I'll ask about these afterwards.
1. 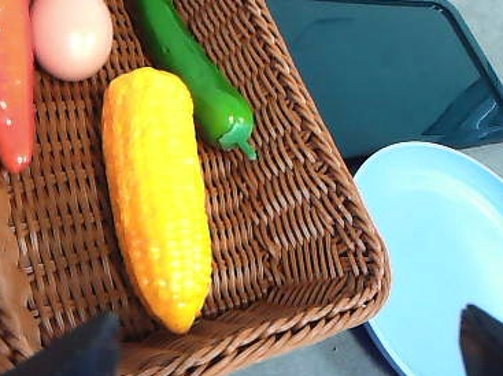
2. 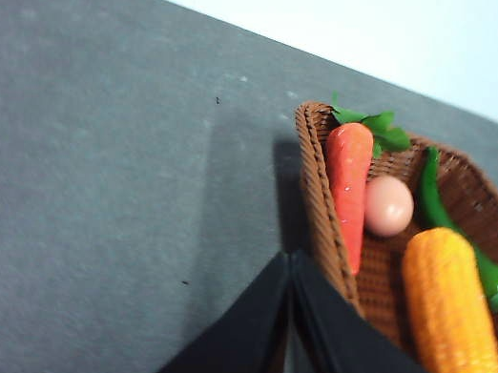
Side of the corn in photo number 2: right.
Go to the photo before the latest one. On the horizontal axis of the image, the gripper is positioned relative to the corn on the right.
